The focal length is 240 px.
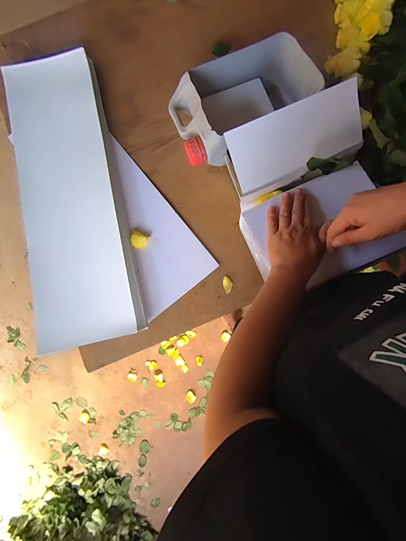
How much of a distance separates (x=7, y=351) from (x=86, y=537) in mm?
937

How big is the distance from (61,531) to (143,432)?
490mm

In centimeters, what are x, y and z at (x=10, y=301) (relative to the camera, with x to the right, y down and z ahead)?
(-106.0, 16.4, 132.4)

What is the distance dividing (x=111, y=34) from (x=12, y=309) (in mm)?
1365

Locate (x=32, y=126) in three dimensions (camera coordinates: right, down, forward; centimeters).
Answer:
(-42.8, -36.3, 57.9)

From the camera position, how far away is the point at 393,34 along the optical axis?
19.05 inches

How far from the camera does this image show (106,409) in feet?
4.15

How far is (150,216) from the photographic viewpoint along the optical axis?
555 millimetres

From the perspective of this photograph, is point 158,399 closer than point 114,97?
No

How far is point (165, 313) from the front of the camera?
53.6 cm

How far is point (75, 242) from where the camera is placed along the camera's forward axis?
54.2 cm

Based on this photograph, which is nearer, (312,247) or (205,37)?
(312,247)

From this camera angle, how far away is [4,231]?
1394 mm

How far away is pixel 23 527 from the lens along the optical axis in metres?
1.18

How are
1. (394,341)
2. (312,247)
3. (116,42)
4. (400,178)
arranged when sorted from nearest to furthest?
1. (394,341)
2. (312,247)
3. (400,178)
4. (116,42)

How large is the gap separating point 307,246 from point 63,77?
2.329ft

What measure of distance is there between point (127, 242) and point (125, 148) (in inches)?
9.63

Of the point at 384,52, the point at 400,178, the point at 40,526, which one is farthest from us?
the point at 40,526

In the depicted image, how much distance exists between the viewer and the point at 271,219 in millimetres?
379

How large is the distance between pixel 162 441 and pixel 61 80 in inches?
58.95

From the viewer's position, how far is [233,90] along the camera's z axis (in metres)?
0.53

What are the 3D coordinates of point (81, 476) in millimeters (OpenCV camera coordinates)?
(-590, 1000, 1217)
